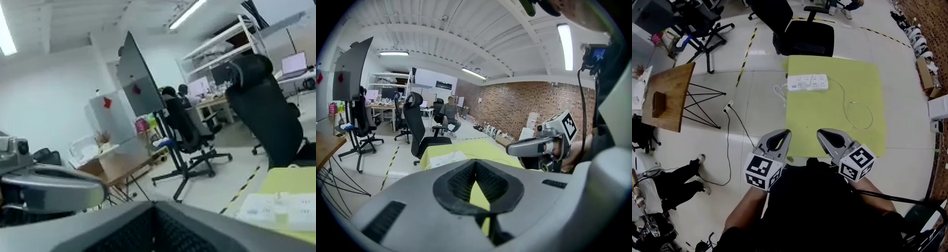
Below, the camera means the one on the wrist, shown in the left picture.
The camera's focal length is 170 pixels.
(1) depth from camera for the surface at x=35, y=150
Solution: 2.51 metres.
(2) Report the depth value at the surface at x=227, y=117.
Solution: 3.64 metres.
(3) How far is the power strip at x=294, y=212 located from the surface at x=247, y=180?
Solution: 1.52 metres.
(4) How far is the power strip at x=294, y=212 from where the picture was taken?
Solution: 0.29 metres.
